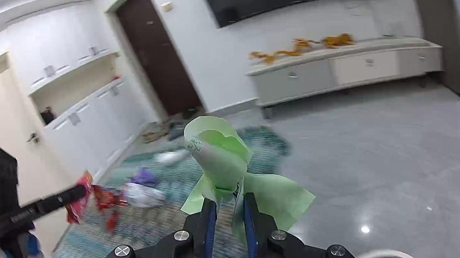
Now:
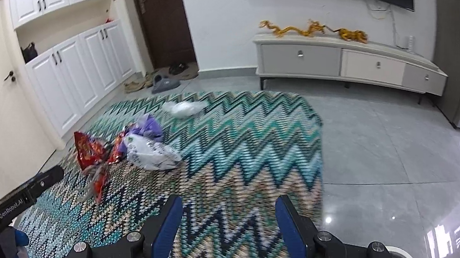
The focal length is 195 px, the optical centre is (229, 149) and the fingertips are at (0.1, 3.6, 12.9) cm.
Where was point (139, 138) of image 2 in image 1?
[135, 185]
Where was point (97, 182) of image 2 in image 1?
[110, 220]
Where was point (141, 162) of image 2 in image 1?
[136, 203]
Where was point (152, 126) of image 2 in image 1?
[144, 175]
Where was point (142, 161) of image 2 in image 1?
[136, 202]
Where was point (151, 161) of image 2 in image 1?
[143, 201]
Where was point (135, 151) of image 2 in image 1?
[131, 195]
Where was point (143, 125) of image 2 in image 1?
[137, 175]
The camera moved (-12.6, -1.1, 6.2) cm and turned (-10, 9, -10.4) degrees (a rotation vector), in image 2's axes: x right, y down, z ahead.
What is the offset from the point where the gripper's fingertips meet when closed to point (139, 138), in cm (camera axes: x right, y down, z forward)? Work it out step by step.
Match in image 1: (135, 185)
Lens distortion: too large to triangulate
Depth ≈ 30.2 cm
Right of the camera ≈ -15.0 cm
Down from the camera ≈ -2.0 cm
From the fingertips = (right, down, depth) − fingertips = (-15.0, -2.0, 30.2) − (0.1, 3.6, 12.9) = (-15.1, -5.6, 17.3) cm
Between the fingers? no
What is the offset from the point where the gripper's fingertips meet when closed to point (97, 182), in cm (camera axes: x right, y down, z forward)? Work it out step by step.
Match in image 1: (110, 220)
Lens distortion: too large to triangulate
Depth ≈ 26.6 cm
Right of the camera ≈ -21.9 cm
Down from the camera ≈ 5.4 cm
From the fingertips = (right, down, depth) − fingertips = (-21.9, 5.4, 26.6) − (0.1, 3.6, 12.9) = (-22.0, 1.8, 13.7) cm
Between the fingers? no
